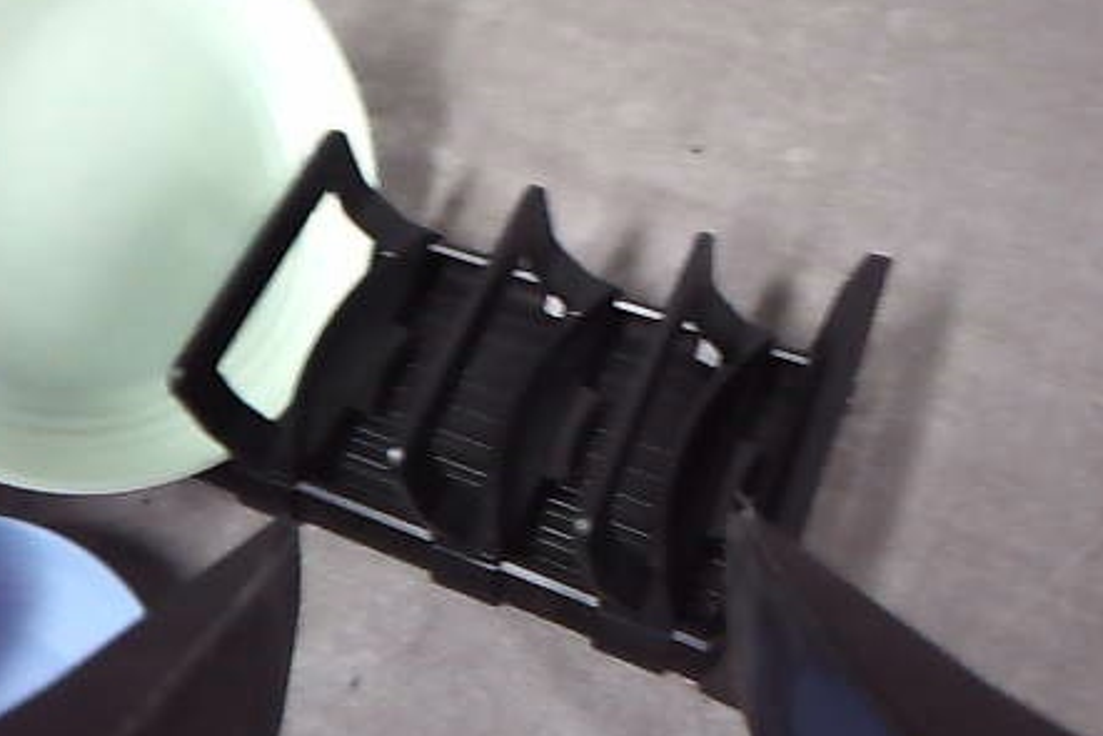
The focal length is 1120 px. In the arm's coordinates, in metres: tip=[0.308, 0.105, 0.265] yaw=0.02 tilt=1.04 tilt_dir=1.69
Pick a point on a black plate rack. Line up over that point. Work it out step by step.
Black plate rack: pixel (545, 437)
Spot straight below the gripper: below the picture
Gap right in the picture ≈ -0.020 m
Gap up in the picture ≈ 0.136 m
Picture right, in the arm's axes = (cos(yaw), sin(yaw)) = (cos(0.02), sin(0.02)) = (1.000, 0.020)
Picture up, in the arm's axes = (-sin(yaw), cos(yaw)) = (-0.020, 1.000)
Move = gap right × picture right + gap up × picture up = -0.020 × (1.000, 0.020) + 0.136 × (-0.020, 1.000) = (-0.023, 0.136) m
Goal = tip + move = (0.308, 0.105) + (-0.023, 0.136) = (0.285, 0.241) m
Distance to move = √((-0.023)² + 0.136²) = 0.138 m
Lined up already (within 0.02 m)? 0.138 ≥ 0.02, so no
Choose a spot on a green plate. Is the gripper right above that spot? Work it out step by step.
Green plate: pixel (41, 86)
Spot straight below the gripper: below the picture
Gap right in the picture ≈ -0.170 m
Gap up in the picture ≈ 0.220 m
Picture right, in the arm's axes = (cos(yaw), sin(yaw)) = (cos(0.02), sin(0.02)) = (1.000, 0.020)
Picture up, in the arm's axes = (-sin(yaw), cos(yaw)) = (-0.020, 1.000)
Move = gap right × picture right + gap up × picture up = -0.170 × (1.000, 0.020) + 0.220 × (-0.020, 1.000) = (-0.174, 0.217) m
Goal = tip + move = (0.308, 0.105) + (-0.174, 0.217) = (0.134, 0.322) m
Distance to move = √((-0.174)² + 0.217²) = 0.278 m
Lined up (within 0.02 m)? 0.278 ≥ 0.02, so no
